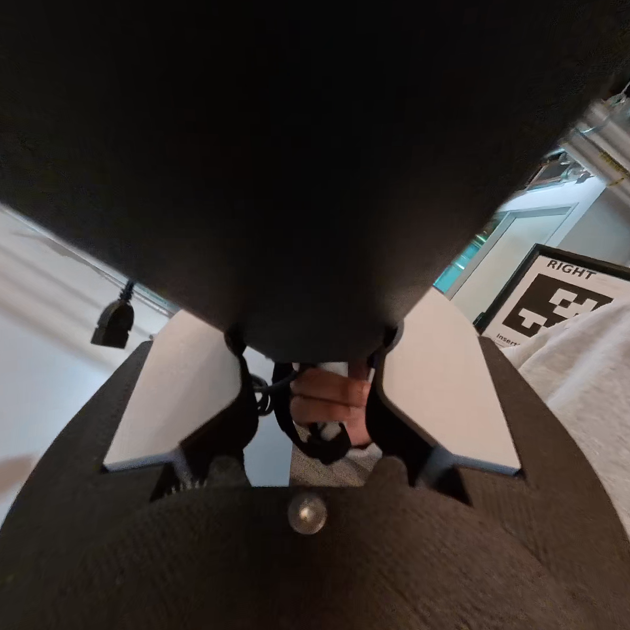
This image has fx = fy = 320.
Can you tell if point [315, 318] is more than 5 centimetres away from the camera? Yes.
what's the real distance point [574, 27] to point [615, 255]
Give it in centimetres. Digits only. 371.9
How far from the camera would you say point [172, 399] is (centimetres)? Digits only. 7.4
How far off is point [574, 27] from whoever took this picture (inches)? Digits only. 1.1
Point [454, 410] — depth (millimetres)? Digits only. 72
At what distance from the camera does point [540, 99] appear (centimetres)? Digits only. 3.2
